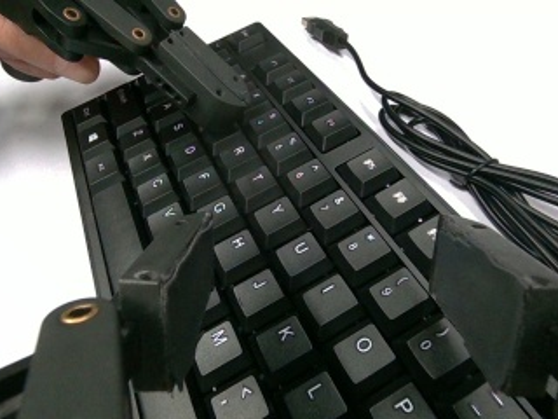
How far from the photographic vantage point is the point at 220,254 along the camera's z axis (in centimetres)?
13.8

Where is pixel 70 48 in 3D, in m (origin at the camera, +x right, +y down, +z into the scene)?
(-0.081, -0.063, 0.148)

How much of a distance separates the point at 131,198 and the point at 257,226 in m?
0.062

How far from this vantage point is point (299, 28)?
0.252 m

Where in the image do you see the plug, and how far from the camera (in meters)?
(323,32), 0.228 meters

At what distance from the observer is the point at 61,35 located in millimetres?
145

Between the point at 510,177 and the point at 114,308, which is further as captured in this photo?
the point at 510,177

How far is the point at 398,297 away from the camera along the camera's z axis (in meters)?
0.115

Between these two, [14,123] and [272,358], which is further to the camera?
[14,123]

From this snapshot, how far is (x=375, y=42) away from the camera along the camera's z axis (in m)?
0.229

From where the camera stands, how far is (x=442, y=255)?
0.087m

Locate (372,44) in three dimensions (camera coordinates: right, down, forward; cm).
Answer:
(5.7, -10.0, 22.8)

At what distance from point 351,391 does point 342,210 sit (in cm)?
6.0

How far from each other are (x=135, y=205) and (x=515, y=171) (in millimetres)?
157

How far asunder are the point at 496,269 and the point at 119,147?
0.572 ft

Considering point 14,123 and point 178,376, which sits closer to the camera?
point 178,376

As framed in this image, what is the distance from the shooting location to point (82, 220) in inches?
6.54

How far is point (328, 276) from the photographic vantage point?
0.414 feet
